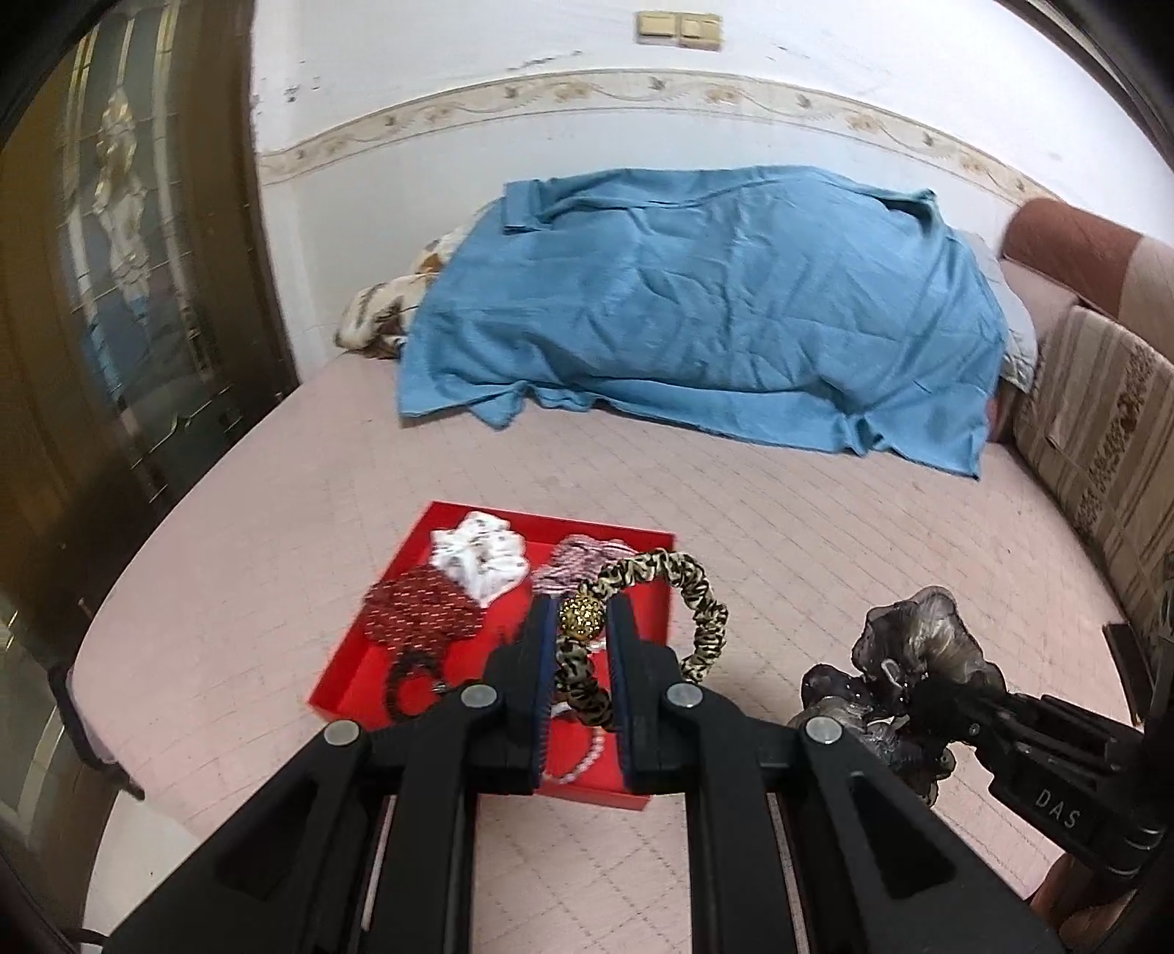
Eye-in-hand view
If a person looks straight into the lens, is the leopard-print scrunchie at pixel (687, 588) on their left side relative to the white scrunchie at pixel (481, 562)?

yes

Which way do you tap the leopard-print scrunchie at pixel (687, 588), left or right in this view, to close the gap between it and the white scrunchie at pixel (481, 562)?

left

